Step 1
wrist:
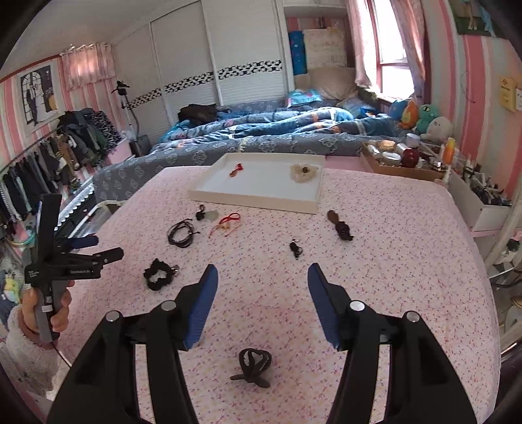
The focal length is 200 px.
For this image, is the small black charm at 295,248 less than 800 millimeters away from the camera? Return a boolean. true
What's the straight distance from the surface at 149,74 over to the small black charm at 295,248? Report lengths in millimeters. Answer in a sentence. I'd say 3532 millimeters.
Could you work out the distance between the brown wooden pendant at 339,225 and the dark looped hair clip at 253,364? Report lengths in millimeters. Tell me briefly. Around 280 millimeters.
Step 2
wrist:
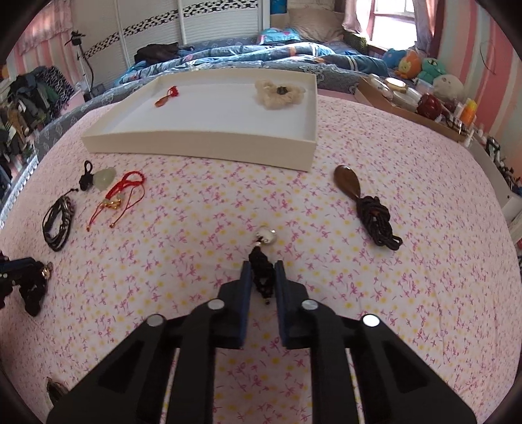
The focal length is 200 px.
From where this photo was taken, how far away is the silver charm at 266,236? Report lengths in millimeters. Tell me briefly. Looks like 144 millimeters.
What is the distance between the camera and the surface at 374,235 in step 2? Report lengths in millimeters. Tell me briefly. Looks like 134 millimeters.
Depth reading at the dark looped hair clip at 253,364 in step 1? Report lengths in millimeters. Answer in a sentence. The camera is 198 millimeters from the dark looped hair clip at 253,364 in step 1.
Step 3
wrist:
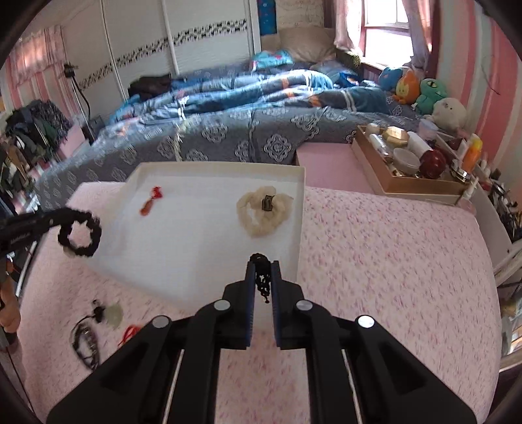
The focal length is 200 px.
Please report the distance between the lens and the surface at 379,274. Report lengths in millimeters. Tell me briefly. Approximately 217 millimeters.
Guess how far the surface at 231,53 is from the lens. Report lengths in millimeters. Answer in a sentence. The camera is 1730 millimeters from the surface at 231,53.
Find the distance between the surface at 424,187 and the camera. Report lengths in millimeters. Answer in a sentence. I'd say 345 millimeters.
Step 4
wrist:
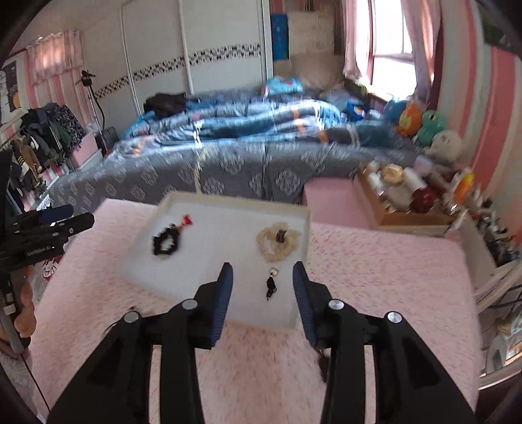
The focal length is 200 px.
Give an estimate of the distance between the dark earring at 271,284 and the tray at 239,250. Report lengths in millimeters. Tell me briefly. Just about 92 millimeters.
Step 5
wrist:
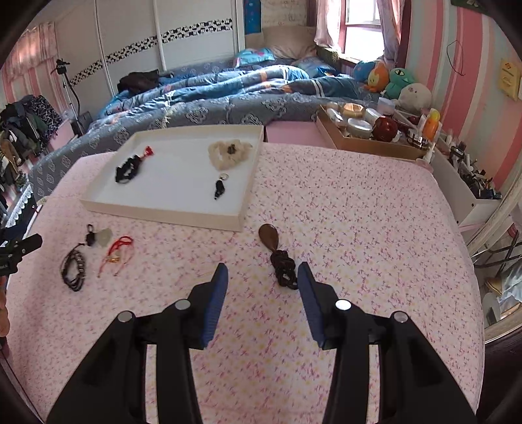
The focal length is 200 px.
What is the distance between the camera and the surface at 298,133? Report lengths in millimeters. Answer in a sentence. That's 591 millimeters.
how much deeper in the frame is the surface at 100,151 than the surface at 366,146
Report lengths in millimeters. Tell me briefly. by 204 millimeters
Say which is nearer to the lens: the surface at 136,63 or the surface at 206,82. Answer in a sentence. That's the surface at 206,82.
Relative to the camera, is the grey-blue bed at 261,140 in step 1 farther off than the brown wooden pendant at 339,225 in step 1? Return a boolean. true
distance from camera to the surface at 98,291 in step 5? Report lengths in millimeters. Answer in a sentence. I'd say 197 millimeters.
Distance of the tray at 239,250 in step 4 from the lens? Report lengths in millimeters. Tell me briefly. 359 millimeters, roughly.
